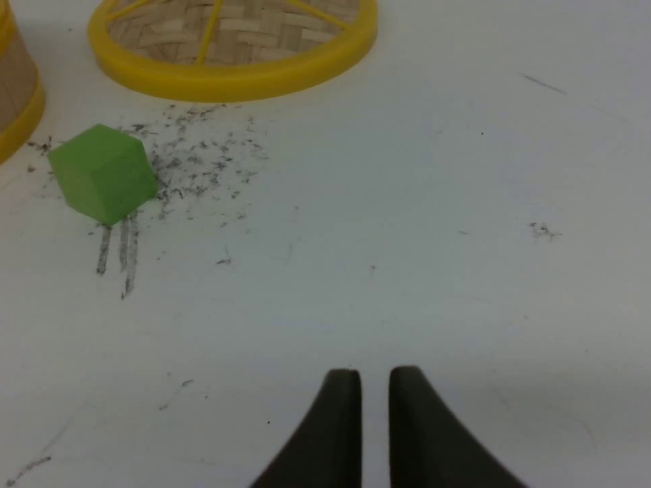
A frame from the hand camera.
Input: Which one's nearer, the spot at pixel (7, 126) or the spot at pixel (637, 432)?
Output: The spot at pixel (637, 432).
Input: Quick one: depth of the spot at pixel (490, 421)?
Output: 24.2 cm.
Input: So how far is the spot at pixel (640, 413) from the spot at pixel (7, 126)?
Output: 37.6 cm.
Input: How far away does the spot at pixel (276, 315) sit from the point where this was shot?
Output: 28.7 cm.
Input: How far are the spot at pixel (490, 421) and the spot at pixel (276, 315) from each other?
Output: 10.6 cm.
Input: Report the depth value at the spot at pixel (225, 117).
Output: 41.6 cm.
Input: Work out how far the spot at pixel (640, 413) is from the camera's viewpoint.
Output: 24.1 cm.
